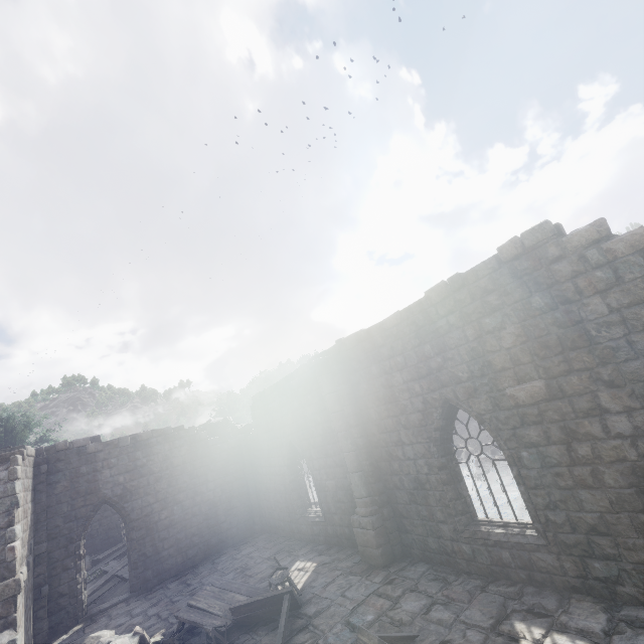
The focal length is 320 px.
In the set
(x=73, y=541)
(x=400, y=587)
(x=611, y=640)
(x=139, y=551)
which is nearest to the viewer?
(x=611, y=640)

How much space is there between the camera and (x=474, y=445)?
34.2 metres

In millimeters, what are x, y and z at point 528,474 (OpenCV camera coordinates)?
(4428, 3264, 6895)

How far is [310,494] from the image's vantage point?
124 feet

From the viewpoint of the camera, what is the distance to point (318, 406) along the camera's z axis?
12.7 m

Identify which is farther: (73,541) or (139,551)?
(139,551)

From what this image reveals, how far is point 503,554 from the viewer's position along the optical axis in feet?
24.3

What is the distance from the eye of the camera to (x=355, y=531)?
406 inches

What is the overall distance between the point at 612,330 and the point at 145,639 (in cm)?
1394

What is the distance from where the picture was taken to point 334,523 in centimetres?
1238

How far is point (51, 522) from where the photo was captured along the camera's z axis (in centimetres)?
1306

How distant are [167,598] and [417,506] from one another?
35.2 ft

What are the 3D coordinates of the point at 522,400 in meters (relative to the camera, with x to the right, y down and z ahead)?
(4.29, 1.69, 6.89)

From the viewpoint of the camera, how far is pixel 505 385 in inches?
283

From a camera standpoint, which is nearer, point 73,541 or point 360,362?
point 360,362

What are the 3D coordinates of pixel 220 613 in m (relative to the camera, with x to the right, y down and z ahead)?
(-2.85, 8.20, 9.06)

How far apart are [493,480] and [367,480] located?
76.3 ft

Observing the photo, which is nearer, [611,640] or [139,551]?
[611,640]

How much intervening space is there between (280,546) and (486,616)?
1018 centimetres

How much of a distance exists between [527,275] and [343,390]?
21.1 feet

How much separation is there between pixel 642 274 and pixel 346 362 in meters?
7.69

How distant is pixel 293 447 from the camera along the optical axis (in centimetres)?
1447

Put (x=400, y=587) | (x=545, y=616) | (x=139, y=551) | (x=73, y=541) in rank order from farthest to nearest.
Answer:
(x=139, y=551)
(x=73, y=541)
(x=400, y=587)
(x=545, y=616)
